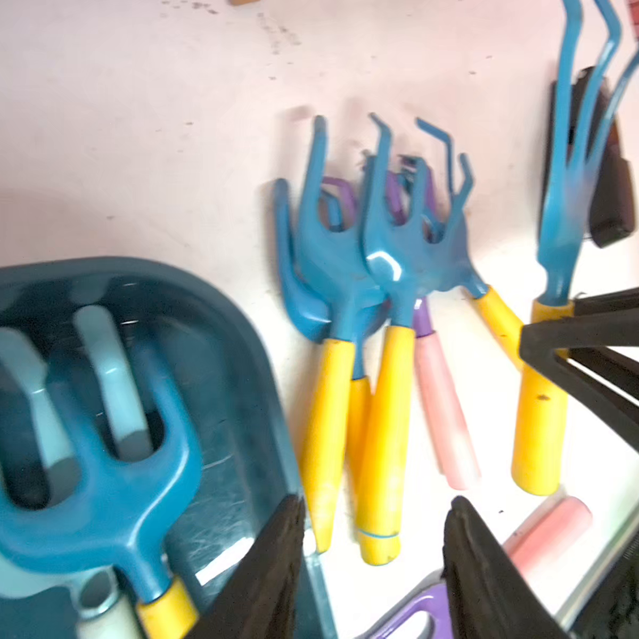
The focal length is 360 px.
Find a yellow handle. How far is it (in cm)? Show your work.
Location: (383, 467)
Edge pixels: (364, 444), (407, 447)
Size in the image = √((407 - 364)² + (447 - 444)²) = 43 px
Real size ≈ 2.3 cm
Distance from the camera = focal length · real size / size in the image = 360 · 2.3 / 43 = 19.3 cm
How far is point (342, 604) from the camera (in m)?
0.216
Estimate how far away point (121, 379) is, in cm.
15.8
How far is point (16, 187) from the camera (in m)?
0.154
